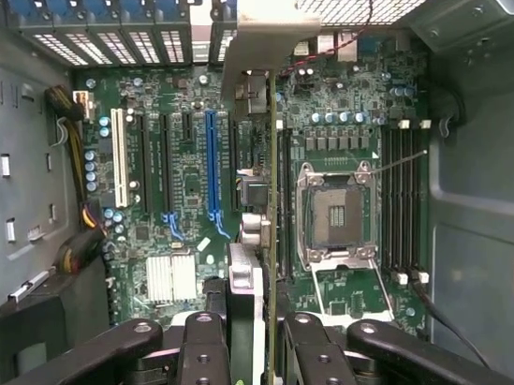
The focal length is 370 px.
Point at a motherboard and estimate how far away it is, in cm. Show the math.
Position in the image: (178, 166)
Opposite edges: (87, 185), (427, 185)
Apparent size = 427 - 87 = 340 px
Real size ≈ 31.8 cm
Distance from the camera = focal length × real size / apparent size = 370 × 31.8 / 340 = 34.6 cm
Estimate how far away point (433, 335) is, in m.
0.357
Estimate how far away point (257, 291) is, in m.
0.122
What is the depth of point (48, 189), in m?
0.274
